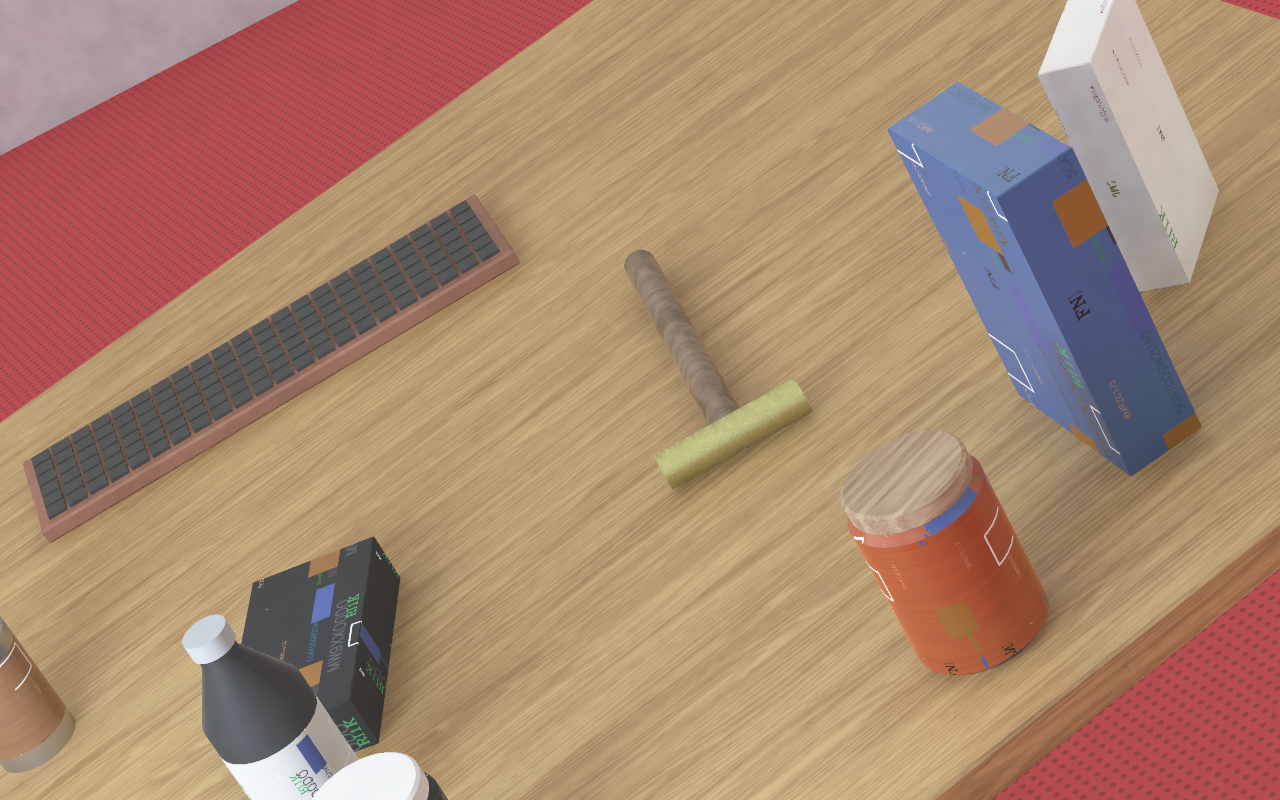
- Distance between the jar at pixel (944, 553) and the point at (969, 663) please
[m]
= 0.08
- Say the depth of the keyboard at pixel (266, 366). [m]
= 2.70
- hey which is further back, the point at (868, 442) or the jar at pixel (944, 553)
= point at (868, 442)
